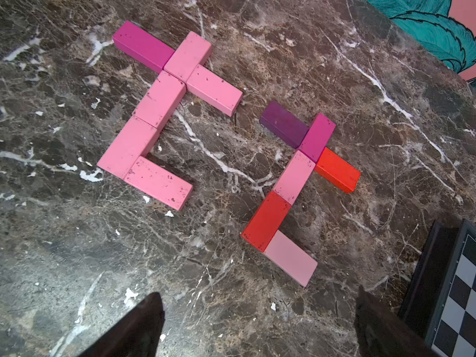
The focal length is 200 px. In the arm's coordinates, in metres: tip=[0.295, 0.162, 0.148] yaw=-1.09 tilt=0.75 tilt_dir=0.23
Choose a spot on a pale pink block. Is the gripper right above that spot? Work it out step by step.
Pale pink block: pixel (287, 255)
Going straight down, the gripper lands at: (230, 267)
Offset right in the picture ≈ 0.063 m
Offset up in the picture ≈ 0.012 m
Picture right, in the arm's axes = (cos(yaw), sin(yaw)) = (cos(-1.09), sin(-1.09)) = (0.462, -0.887)
Picture up, in the arm's axes = (-sin(yaw), cos(yaw)) = (0.887, 0.462)
Move = offset right × picture right + offset up × picture up = 0.063 × (0.462, -0.887) + 0.012 × (0.887, 0.462) = (0.040, -0.050) m
New position = tip + move = (0.295, 0.162) + (0.040, -0.050) = (0.335, 0.112) m
Length of the move = √(0.040² + (-0.050)²) = 0.064 m
Lined up (within 0.02 m)? 0.064 ≥ 0.02, so no
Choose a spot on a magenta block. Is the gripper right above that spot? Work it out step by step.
Magenta block: pixel (134, 42)
Going straight down, the gripper lands at: (230, 267)
Offset right in the picture ≈ -0.120 m
Offset up in the picture ≈ 0.227 m
Picture right, in the arm's axes = (cos(yaw), sin(yaw)) = (cos(-1.09), sin(-1.09)) = (0.462, -0.887)
Picture up, in the arm's axes = (-sin(yaw), cos(yaw)) = (0.887, 0.462)
Move = offset right × picture right + offset up × picture up = -0.120 × (0.462, -0.887) + 0.227 × (0.887, 0.462) = (0.146, 0.211) m
New position = tip + move = (0.295, 0.162) + (0.146, 0.211) = (0.441, 0.373) m
Length of the move = √(0.146² + 0.211²) = 0.257 m
Lined up (within 0.02 m)? 0.257 ≥ 0.02, so no
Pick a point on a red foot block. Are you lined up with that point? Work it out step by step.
Red foot block: pixel (259, 231)
Going straight down, the gripper lands at: (230, 267)
Offset right in the picture ≈ 0.029 m
Offset up in the picture ≈ 0.037 m
Picture right, in the arm's axes = (cos(yaw), sin(yaw)) = (cos(-1.09), sin(-1.09)) = (0.462, -0.887)
Picture up, in the arm's axes = (-sin(yaw), cos(yaw)) = (0.887, 0.462)
Move = offset right × picture right + offset up × picture up = 0.029 × (0.462, -0.887) + 0.037 × (0.887, 0.462) = (0.046, -0.009) m
New position = tip + move = (0.295, 0.162) + (0.046, -0.009) = (0.341, 0.153) m
Length of the move = √(0.046² + (-0.009)²) = 0.047 m
Lined up (within 0.02 m)? 0.047 ≥ 0.02, so no
